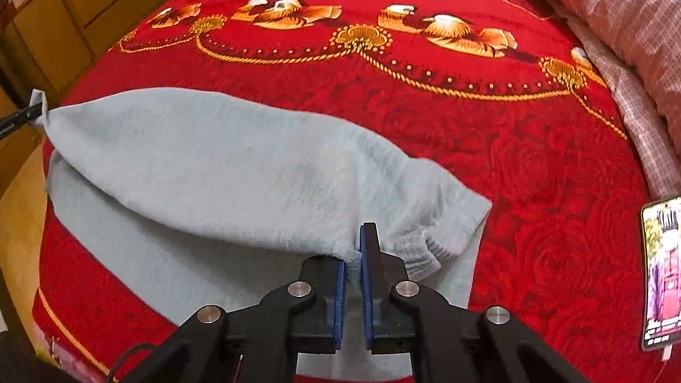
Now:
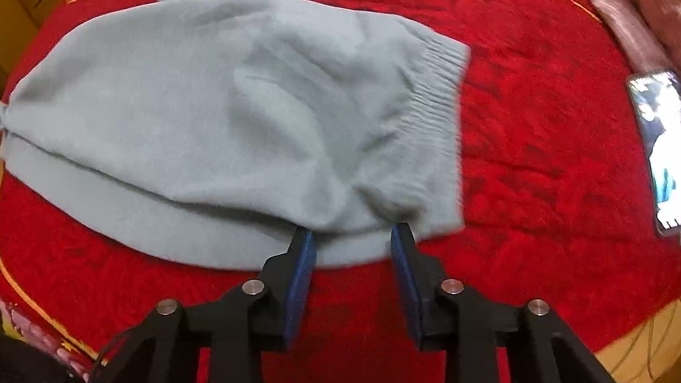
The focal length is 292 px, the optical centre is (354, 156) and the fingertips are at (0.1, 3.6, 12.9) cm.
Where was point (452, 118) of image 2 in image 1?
[466, 273]
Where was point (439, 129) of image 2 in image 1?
[452, 284]
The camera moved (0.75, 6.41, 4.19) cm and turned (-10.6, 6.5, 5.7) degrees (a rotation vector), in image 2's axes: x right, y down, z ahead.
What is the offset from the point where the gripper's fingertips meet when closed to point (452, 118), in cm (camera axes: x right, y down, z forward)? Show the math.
Same point in image 1: (466, 273)
Lens distortion: too large to triangulate
Depth ≈ 15.8 cm
Right of the camera ≈ 5.5 cm
Down from the camera ≈ -2.2 cm
From the fingertips = (right, down, depth) - fingertips = (5.5, -2.2, 15.8) - (0.1, 3.6, 12.9) = (5.4, -5.8, 2.9) cm
If I closed now, would that point be between the fingertips? no
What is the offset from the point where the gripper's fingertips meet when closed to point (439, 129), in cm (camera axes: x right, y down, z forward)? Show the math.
Same point in image 1: (452, 284)
Lens distortion: too large to triangulate
Depth ≈ 15.2 cm
Right of the camera ≈ 4.6 cm
Down from the camera ≈ -1.5 cm
From the fingertips = (right, down, depth) - fingertips = (4.6, -1.5, 15.2) - (0.1, 3.6, 12.9) = (4.5, -5.1, 2.3) cm
If I closed now, would that point be between the fingertips? no
